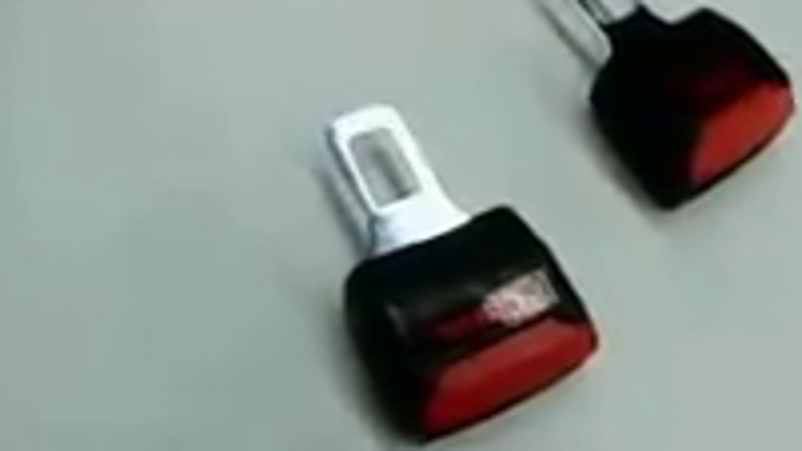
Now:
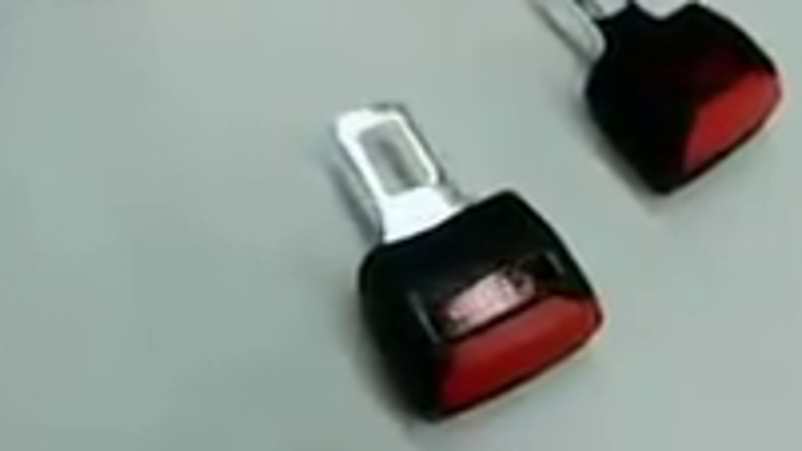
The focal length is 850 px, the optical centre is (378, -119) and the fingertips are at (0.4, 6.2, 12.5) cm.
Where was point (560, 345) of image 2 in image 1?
[554, 367]
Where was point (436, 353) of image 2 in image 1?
[424, 372]
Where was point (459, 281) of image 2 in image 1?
[448, 299]
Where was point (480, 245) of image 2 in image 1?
[472, 262]
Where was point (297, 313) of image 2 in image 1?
[282, 326]
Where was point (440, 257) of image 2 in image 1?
[430, 272]
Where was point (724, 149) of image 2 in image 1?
[733, 164]
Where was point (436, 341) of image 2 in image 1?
[424, 360]
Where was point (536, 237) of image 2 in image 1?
[530, 255]
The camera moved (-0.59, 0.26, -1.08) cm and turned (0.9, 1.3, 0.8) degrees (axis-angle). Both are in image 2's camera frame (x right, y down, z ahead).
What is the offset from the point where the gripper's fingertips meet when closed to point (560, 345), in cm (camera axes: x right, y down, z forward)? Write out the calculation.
In image 1: (554, 367)
Lens distortion: too large to triangulate
Estimated depth ≈ 18.5 cm
Right of the camera ≈ 4.5 cm
Down from the camera ≈ 11.5 cm
Offset = (right, down, depth) − fingertips = (4.5, 11.5, 18.5) − (0.4, 6.2, 12.5) = (4.1, 5.3, 6.0) cm
If I closed now, would that point be between the fingertips? no
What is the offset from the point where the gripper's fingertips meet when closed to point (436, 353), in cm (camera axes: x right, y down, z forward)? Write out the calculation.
In image 1: (424, 372)
Lens distortion: too large to triangulate
Estimated depth ≈ 17.7 cm
Right of the camera ≈ 1.4 cm
Down from the camera ≈ 11.1 cm
Offset = (right, down, depth) − fingertips = (1.4, 11.1, 17.7) − (0.4, 6.2, 12.5) = (1.0, 4.9, 5.2) cm
If I closed now, would that point be between the fingertips? no
